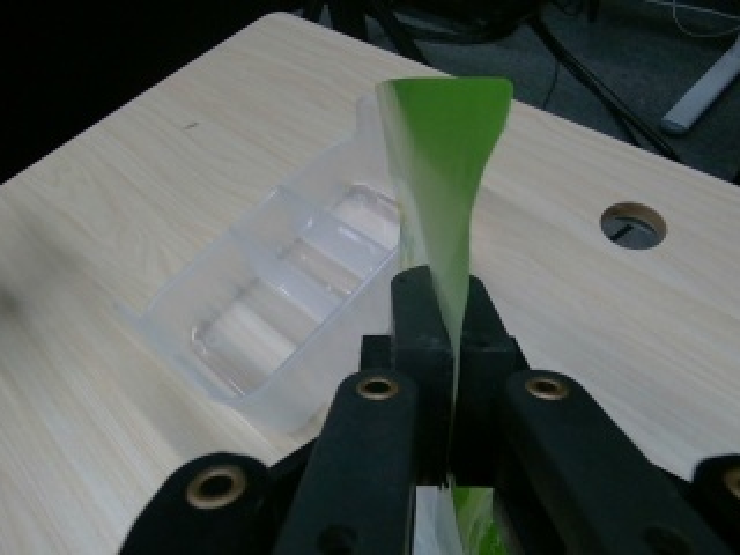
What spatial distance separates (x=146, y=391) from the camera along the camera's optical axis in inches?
14.94

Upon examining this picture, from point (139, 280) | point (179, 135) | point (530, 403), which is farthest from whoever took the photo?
point (179, 135)

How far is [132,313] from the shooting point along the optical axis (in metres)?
0.42

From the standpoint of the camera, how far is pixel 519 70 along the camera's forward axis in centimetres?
150.0

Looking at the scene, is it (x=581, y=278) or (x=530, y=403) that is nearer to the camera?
(x=530, y=403)

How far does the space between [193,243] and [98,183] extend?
0.517ft

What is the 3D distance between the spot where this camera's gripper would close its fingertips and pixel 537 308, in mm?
274

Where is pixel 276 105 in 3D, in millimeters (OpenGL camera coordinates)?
(-102, 189, -554)

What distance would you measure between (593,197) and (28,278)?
50.5cm

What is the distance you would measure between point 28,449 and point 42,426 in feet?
0.06

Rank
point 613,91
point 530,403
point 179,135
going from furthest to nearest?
point 613,91 → point 179,135 → point 530,403

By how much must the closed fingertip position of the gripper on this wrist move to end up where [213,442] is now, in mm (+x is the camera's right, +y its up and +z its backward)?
(-119, -107, -236)

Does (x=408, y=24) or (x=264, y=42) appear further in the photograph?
(x=408, y=24)

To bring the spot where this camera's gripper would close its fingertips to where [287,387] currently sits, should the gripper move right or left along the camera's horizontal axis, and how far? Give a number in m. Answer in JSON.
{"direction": "left", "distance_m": 0.059}

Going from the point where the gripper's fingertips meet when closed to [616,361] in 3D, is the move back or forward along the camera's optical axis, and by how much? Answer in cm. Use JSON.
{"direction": "forward", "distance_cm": 21.9}

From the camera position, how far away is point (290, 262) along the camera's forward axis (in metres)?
0.42

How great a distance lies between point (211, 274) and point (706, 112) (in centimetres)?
139.7

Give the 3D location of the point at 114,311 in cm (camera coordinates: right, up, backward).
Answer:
(-21.4, -2.8, -42.9)

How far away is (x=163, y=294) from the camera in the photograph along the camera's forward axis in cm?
36.4

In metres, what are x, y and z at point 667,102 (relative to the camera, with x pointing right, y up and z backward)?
(0.798, 0.469, -1.313)

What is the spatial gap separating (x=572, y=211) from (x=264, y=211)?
9.79 inches

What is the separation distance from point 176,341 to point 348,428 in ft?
1.18

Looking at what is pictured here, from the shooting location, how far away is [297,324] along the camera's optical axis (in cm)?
39.0

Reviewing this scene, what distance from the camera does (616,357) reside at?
333mm

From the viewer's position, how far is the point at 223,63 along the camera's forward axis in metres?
0.62

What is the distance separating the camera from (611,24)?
1.54 meters
